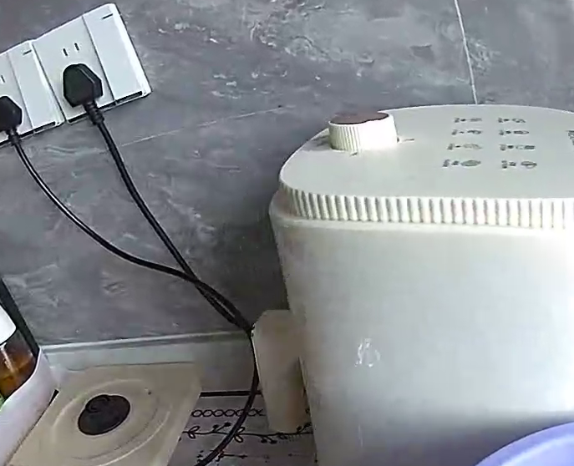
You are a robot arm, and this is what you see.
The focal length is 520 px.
Query: Estimate the distance between the camera and the spot at <332, 141>. Answer in metres.
Result: 0.287
Query: Please tell me the depth of the cream air fryer at <460, 312> as seen from the camera. Answer in metres.
Result: 0.200
Query: Estimate the camera's range to the spot at <556, 432>. Answer in metres.
Result: 0.185
Query: Length of the straight line joining the cream air fryer at <460, 312> and the spot at <170, 115>, in metres?
Result: 0.315
Query: Of the spot at <321, 254> and the spot at <170, 115>, which is a longer way from the camera?
Result: spot at <170, 115>
Query: Distance from camera to the spot at <178, 325> minus distance to the spot at <381, 217>: what is it, in metres?
Result: 0.320
